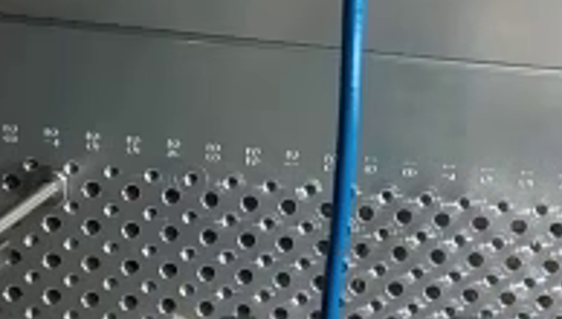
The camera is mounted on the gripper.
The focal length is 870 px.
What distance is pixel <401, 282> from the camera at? 453 mm.
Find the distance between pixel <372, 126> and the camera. 437 mm.
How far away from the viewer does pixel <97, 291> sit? 463 mm.
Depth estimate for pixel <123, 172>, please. 449 mm.
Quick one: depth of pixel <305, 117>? 438 mm.
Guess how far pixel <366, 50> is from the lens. 429 mm.
